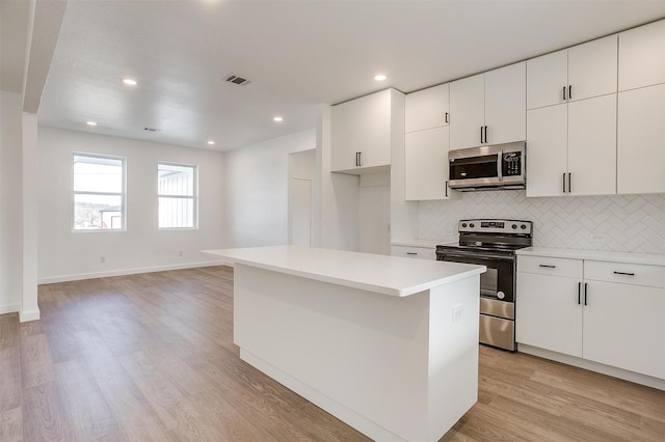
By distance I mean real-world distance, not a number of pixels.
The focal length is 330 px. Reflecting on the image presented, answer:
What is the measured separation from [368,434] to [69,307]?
14.9ft

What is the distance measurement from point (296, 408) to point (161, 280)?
5.01m

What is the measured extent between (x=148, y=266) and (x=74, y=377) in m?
4.87

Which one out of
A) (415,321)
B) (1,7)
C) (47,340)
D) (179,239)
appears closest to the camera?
(415,321)

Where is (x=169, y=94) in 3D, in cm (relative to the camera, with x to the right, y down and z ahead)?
(-200, -155, 412)

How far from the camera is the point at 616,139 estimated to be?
8.82ft

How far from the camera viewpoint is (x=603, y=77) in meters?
2.74

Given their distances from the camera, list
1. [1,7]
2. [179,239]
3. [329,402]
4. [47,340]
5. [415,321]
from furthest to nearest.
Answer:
[179,239] > [47,340] > [1,7] > [329,402] > [415,321]

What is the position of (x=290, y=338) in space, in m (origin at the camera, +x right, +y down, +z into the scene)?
(-0.30, 0.83, 2.37)

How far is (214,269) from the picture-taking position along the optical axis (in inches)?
297

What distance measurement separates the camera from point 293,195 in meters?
6.46

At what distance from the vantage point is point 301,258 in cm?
237

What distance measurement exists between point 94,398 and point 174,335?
119 cm

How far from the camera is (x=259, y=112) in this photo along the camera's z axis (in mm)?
4840

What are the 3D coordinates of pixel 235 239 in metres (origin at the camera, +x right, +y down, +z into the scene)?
(-2.24, 0.42, 7.72)

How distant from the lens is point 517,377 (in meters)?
2.60

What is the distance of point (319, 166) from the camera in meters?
4.42

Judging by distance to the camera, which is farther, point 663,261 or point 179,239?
point 179,239

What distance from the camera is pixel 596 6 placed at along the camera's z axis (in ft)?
7.68

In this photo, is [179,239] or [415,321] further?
[179,239]

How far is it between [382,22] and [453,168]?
5.50ft

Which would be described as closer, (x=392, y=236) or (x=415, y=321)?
(x=415, y=321)

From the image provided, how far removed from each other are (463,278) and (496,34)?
210 cm
